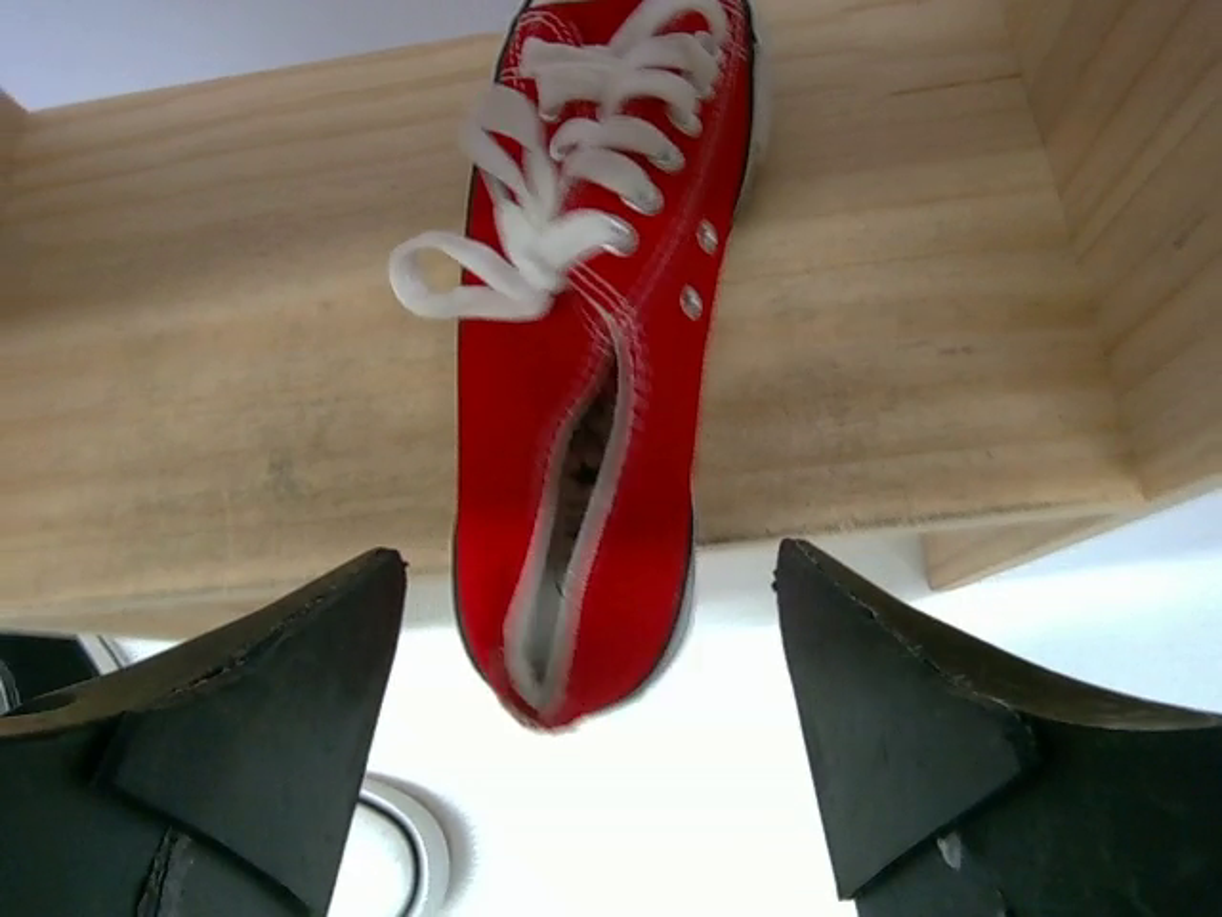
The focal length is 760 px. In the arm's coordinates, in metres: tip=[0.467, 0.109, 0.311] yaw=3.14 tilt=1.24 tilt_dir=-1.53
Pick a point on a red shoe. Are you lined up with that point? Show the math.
Red shoe: at (617, 132)
Where the gripper would land if lowered vertically: (602, 581)
Error right in the image ~ 0.008 m
Error up in the image ~ 0.105 m
Image right, in the arm's axes = (cos(yaw), sin(yaw)) = (cos(3.14), sin(3.14)) = (-1.000, 0.002)
Image up, in the arm's axes = (-sin(yaw), cos(yaw)) = (-0.002, -1.000)
Move = error right * image right + error up * image up = 0.008 * (-1.000, 0.002) + 0.105 * (-0.002, -1.000) = (-0.008, -0.105) m
Target = tip + move = (0.467, 0.109) + (-0.008, -0.105) = (0.459, 0.004) m
Length of the move = sqrt((-0.008)**2 + (-0.105)**2) = 0.105 m
Lined up (within 0.02 m)? 0.105 >= 0.02, so no
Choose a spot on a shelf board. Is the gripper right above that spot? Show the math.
Shelf board: at (226, 409)
Where the gripper would land if lowered vertically: (602, 581)
Error right in the image ~ -0.131 m
Error up in the image ~ 0.071 m
Image right, in the arm's axes = (cos(yaw), sin(yaw)) = (cos(3.14), sin(3.14)) = (-1.000, 0.002)
Image up, in the arm's axes = (-sin(yaw), cos(yaw)) = (-0.002, -1.000)
Move = error right * image right + error up * image up = -0.131 * (-1.000, 0.002) + 0.071 * (-0.002, -1.000) = (0.131, -0.071) m
Target = tip + move = (0.467, 0.109) + (0.131, -0.071) = (0.598, 0.038) m
Length of the move = sqrt(0.131**2 + (-0.071)**2) = 0.149 m
Lined up (within 0.02 m)? 0.149 >= 0.02, so no
